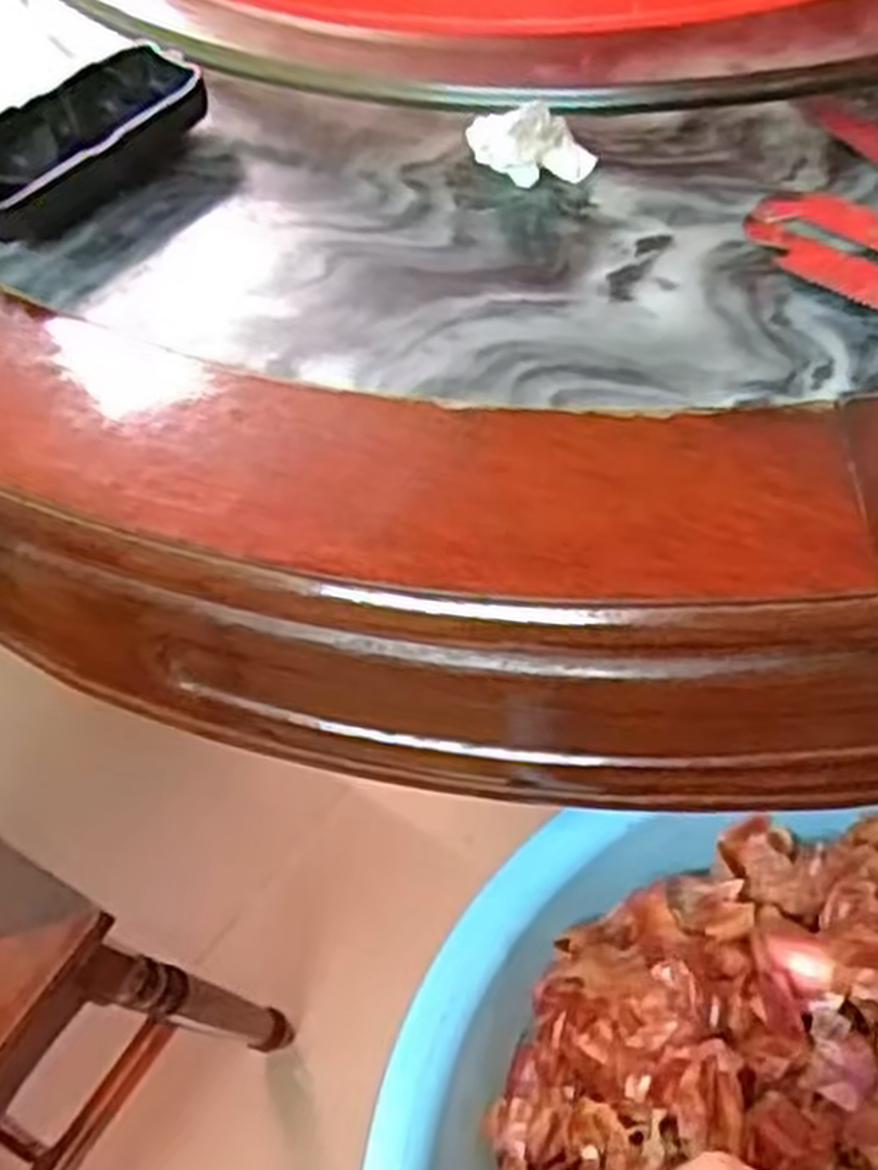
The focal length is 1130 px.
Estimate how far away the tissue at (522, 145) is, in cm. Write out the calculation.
Edge pixels: (474, 159), (590, 151)
True span ≈ 4.5 cm
Span in pixels = √((590 − 474)² + (159 − 151)²) = 116 px
Depth = focal length × true span ÷ span in pixels = 1130 × 4.5 ÷ 116 = 43.8 cm
